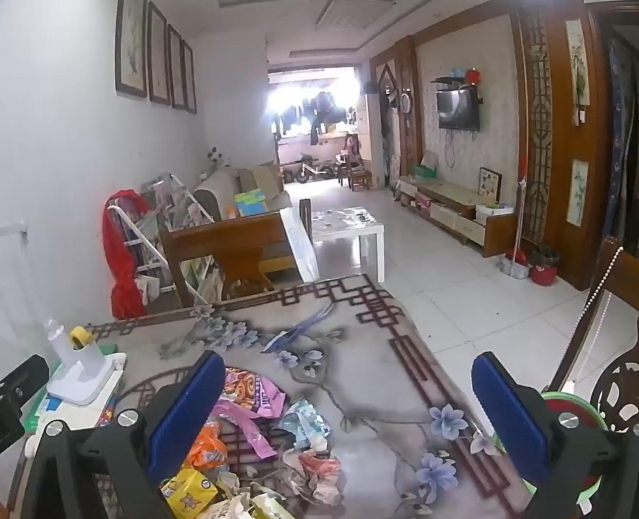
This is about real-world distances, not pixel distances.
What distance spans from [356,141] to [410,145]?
1.532m

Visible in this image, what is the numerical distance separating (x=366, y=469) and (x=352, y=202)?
165.95 inches

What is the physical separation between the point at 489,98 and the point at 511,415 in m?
3.130

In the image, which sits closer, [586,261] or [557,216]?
[586,261]

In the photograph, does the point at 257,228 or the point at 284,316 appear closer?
the point at 284,316

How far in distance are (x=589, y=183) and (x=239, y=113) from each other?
361.1 centimetres

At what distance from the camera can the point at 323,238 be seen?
2060 mm

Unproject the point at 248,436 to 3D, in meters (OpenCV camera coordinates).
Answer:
(-0.108, 0.253, 0.381)

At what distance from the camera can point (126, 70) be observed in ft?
3.644

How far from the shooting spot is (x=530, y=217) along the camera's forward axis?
2.090 m

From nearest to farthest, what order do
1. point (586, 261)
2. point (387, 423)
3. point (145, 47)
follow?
point (387, 423), point (145, 47), point (586, 261)

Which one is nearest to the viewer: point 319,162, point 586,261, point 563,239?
point 586,261

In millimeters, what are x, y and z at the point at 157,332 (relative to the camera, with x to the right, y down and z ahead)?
(-410, 176, 674)

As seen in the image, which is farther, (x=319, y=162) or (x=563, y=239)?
(x=319, y=162)

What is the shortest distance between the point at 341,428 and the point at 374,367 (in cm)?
13.8

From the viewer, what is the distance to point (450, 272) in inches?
87.72

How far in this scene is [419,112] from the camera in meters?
3.622

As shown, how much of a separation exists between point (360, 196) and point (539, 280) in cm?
320.1

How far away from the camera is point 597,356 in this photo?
1120 mm

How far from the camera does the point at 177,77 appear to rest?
6.727 feet

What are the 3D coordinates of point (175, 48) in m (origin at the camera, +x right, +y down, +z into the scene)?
(-1.272, -1.793, 1.923)

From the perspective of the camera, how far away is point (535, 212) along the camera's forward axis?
79.47 inches

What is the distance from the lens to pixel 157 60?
5.040ft
